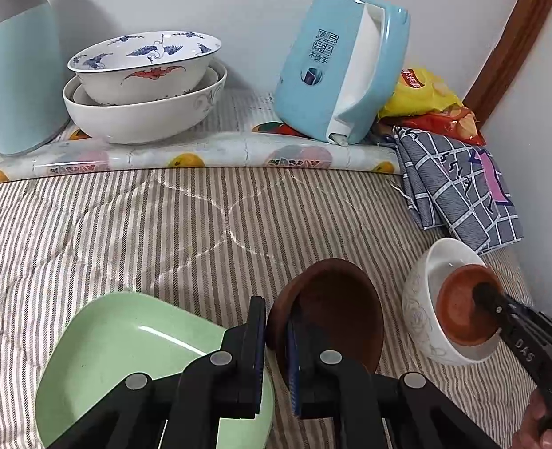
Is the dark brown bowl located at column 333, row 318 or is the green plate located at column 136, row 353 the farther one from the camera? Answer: Seen from the camera, of the dark brown bowl located at column 333, row 318 and the green plate located at column 136, row 353 the further one is the green plate.
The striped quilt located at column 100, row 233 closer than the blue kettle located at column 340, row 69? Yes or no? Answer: Yes
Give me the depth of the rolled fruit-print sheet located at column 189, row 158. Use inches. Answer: The distance between the lens and the rolled fruit-print sheet located at column 189, row 158 is 10.3in.
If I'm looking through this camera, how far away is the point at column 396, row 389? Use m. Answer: Looking through the camera, the point at column 396, row 389 is about 0.062m away.
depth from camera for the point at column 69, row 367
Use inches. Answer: The depth of the point at column 69, row 367 is 4.9in.
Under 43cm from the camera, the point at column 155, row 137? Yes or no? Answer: Yes
